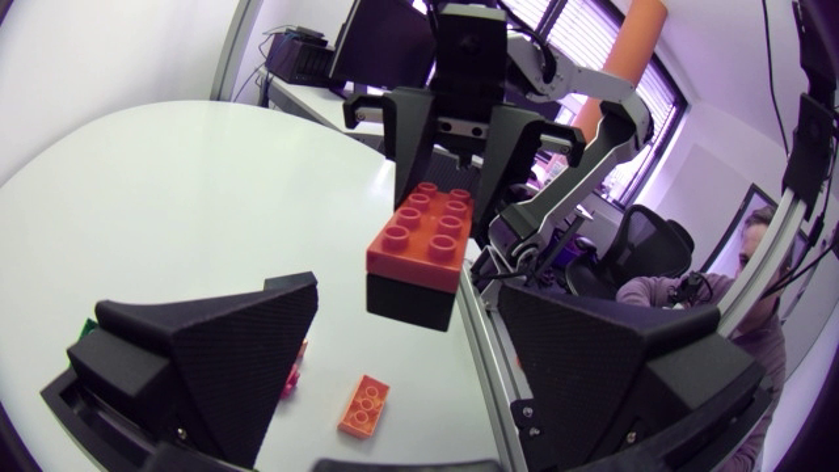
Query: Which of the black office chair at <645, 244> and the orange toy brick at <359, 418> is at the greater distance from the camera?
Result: the black office chair
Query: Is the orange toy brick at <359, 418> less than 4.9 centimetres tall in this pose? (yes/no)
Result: yes
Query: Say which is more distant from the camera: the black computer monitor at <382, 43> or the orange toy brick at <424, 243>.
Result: the black computer monitor
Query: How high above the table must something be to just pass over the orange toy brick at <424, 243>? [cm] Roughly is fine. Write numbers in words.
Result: twenty-five centimetres
